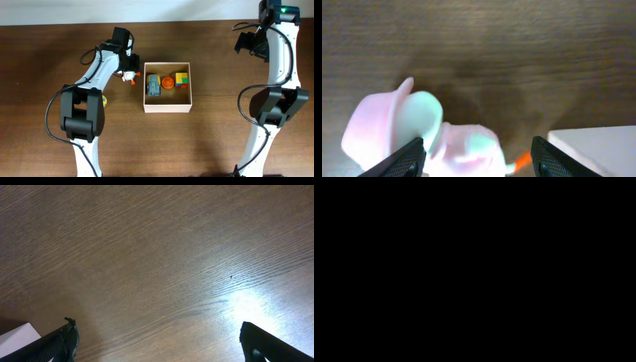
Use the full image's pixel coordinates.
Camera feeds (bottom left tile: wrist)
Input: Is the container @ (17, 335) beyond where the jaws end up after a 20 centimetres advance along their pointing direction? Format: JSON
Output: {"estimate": false}
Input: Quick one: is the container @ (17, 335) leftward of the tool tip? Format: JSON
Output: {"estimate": true}
